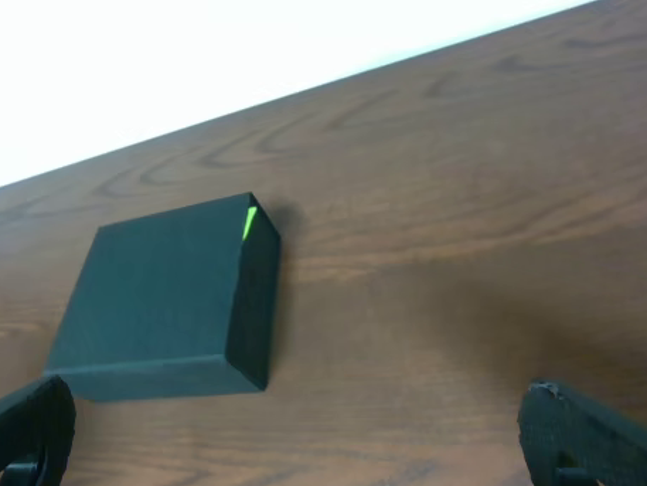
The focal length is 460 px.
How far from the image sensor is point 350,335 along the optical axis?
435 millimetres

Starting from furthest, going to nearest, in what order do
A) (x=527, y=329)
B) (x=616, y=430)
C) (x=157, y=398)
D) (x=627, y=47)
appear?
(x=627, y=47) > (x=157, y=398) > (x=527, y=329) > (x=616, y=430)

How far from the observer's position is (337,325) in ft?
1.46

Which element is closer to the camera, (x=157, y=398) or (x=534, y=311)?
(x=534, y=311)

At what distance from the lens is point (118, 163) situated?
760 mm

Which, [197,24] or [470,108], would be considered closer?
[470,108]

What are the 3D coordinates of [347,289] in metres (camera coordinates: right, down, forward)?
(0.023, 0.047, 0.465)

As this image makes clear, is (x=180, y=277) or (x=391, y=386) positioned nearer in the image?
(x=391, y=386)

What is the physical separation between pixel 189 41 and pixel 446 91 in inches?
14.45

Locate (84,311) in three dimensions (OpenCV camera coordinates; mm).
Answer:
(-243, 69, 450)

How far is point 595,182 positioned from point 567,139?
2.49 inches

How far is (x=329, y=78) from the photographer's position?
69.3 cm

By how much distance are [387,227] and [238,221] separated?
15.8 cm

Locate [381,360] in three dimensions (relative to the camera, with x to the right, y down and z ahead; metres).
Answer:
(0.051, 0.104, 0.411)

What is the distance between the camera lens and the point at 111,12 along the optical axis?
0.61 meters

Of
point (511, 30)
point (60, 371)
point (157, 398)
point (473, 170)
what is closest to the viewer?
point (60, 371)

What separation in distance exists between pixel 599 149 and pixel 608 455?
0.47 m

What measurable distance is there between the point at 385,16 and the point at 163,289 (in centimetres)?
46.5

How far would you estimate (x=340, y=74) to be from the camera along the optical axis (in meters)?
0.69

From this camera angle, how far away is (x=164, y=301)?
1.382 ft

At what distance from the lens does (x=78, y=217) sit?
2.309 feet

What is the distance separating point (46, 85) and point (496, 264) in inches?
28.02

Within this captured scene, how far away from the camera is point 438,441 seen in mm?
358
